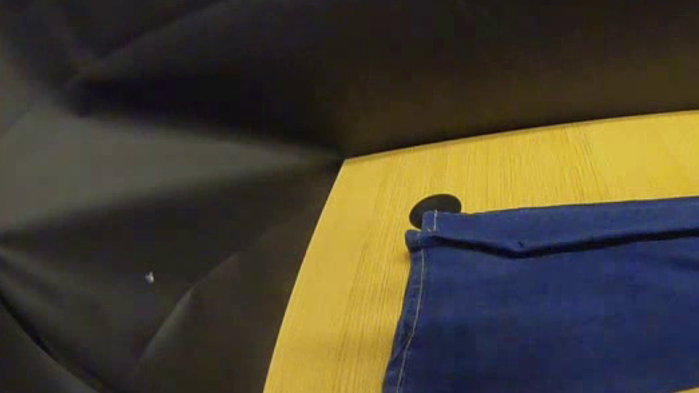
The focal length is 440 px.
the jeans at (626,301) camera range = 233mm
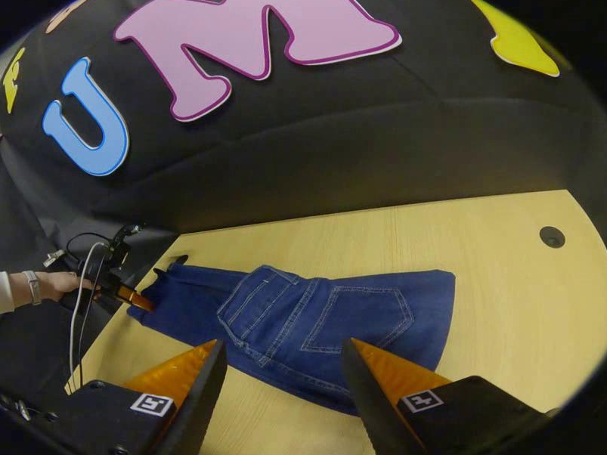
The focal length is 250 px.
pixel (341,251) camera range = 429mm
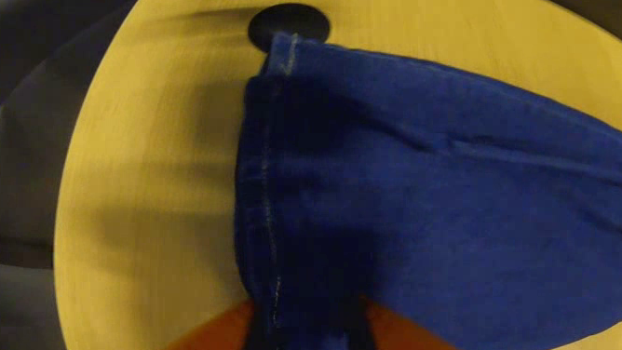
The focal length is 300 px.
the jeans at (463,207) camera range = 130mm
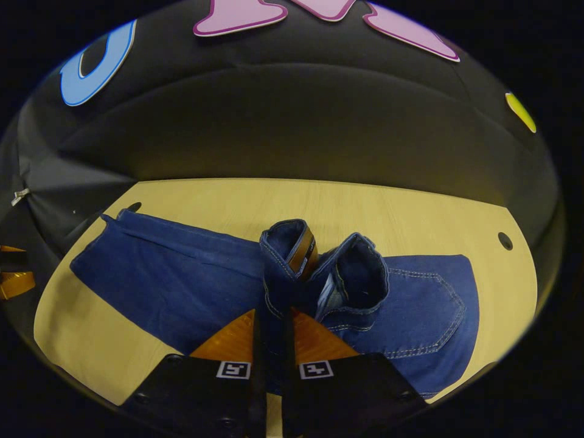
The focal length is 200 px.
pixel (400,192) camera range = 342mm
